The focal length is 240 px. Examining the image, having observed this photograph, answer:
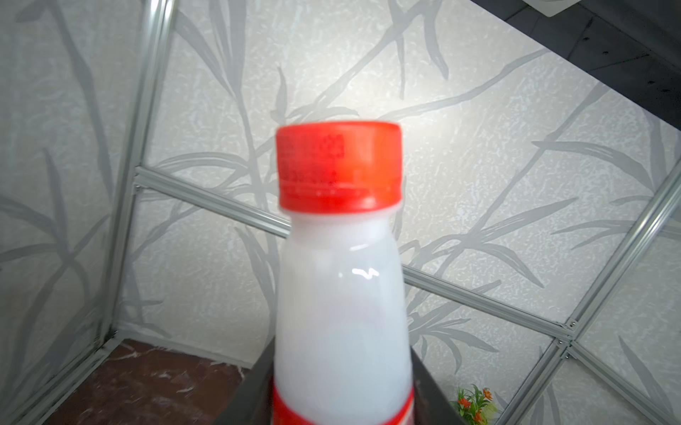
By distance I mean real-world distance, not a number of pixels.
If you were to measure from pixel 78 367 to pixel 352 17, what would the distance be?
2.956 ft

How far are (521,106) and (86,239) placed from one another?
95.4 cm

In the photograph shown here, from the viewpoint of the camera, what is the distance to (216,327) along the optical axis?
2.078 ft

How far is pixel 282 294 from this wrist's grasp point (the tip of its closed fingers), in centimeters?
4.3

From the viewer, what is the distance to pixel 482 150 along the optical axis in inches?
22.23

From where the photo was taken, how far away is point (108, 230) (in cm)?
51.2

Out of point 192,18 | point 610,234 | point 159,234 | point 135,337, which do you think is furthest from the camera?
point 610,234

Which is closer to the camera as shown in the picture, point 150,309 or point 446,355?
point 150,309

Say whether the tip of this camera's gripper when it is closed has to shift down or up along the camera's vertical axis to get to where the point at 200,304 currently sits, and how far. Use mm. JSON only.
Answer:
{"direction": "down", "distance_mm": 173}

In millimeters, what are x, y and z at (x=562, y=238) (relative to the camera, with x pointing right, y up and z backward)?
(597, -67, -639)

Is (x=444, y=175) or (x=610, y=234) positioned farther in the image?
(x=610, y=234)

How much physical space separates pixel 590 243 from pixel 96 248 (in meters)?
1.199

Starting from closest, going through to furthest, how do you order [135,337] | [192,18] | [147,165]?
1. [192,18]
2. [147,165]
3. [135,337]

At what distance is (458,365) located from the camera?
0.734 meters

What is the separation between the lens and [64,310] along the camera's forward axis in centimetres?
47.5

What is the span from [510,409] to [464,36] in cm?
102.6

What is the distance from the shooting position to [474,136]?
1.817 ft

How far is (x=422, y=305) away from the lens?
66.9cm

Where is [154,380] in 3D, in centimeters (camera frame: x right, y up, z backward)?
(-40.6, -34.8, -52.4)

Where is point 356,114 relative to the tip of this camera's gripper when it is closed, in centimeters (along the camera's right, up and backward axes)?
(3.8, 24.9, -43.0)

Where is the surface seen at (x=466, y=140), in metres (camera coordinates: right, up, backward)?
(0.297, 0.155, -0.555)

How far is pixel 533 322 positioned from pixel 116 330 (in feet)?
3.695

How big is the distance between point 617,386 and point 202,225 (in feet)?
3.501

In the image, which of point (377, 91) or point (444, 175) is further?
point (444, 175)

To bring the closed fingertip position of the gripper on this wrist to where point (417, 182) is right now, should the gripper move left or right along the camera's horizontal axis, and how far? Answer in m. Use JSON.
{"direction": "right", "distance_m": 0.190}

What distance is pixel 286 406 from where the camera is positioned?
0.066 m

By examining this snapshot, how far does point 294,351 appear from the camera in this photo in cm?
6.4
